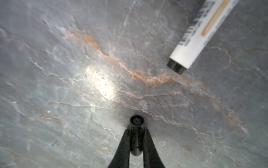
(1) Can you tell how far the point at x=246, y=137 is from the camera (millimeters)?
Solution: 91mm
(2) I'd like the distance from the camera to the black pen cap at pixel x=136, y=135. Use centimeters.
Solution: 8.1cm
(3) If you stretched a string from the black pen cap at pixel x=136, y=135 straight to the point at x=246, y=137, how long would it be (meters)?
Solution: 0.108m
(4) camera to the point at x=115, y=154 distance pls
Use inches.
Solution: 2.5in
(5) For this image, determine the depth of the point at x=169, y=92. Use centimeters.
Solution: 8.0cm
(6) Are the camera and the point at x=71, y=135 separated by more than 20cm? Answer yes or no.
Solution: no
